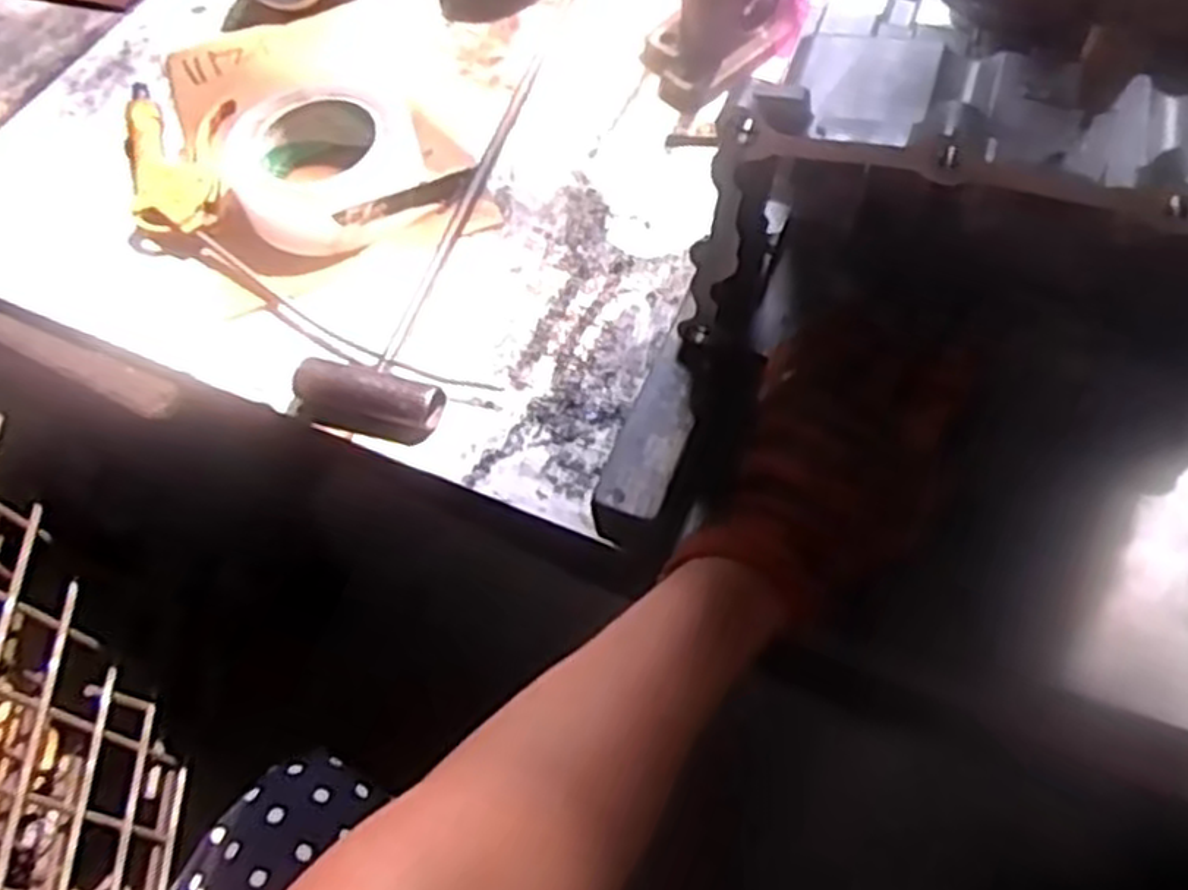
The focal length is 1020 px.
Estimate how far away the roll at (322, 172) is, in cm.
67.0
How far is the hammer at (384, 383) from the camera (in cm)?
66.0
